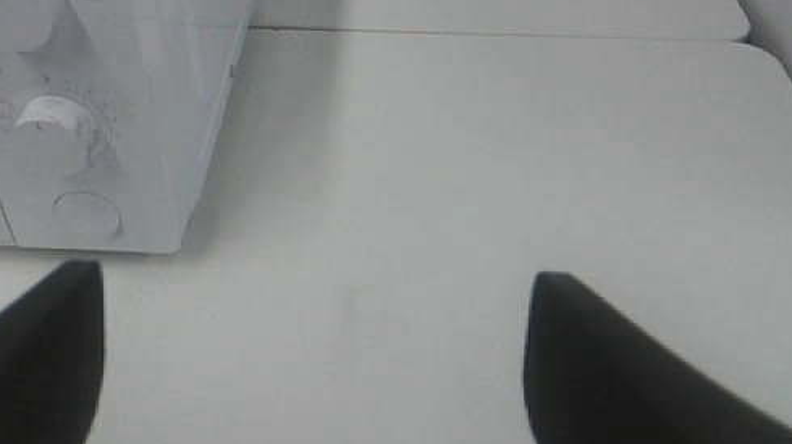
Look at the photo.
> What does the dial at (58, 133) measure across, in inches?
1.5 inches.
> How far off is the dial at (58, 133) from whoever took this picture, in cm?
37.3 centimetres.
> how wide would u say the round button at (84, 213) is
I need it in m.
0.035 metres.
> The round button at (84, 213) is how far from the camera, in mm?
432 millimetres.
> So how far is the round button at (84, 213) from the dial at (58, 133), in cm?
7.4 centimetres.
